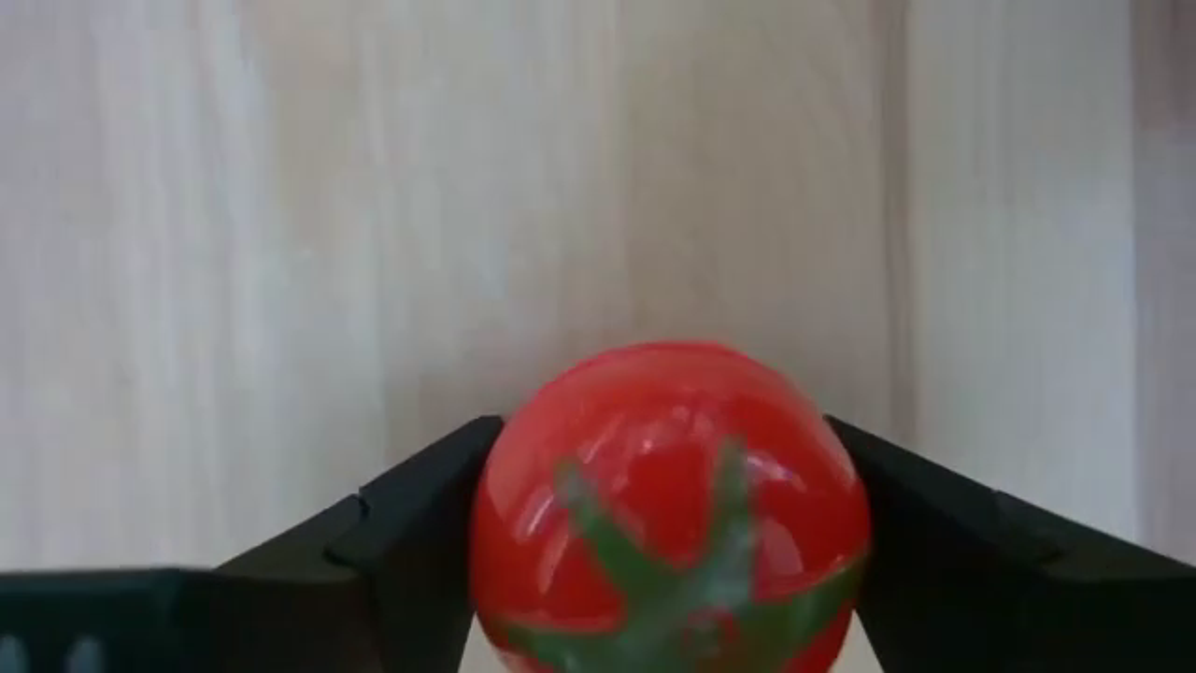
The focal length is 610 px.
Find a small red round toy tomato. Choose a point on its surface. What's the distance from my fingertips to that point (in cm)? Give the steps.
Where the fingertips would meet: at (658, 448), depth ≈ 11.0 cm
Small red round toy tomato: at (669, 507), depth ≈ 6.8 cm
Forward = object depth − fingertip depth = 6.8 − 11.0 = -4.2 cm
Right of the fingertips ≈ -0.3 cm
Down from the fingertips ≈ -0.1 cm
Total distance = √(forward² + right² + down²) = √((-4.2)² + (-0.3)² + (-0.1)²) = 4.2 cm
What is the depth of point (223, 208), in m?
0.109
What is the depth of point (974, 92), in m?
0.112
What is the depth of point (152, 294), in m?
0.109
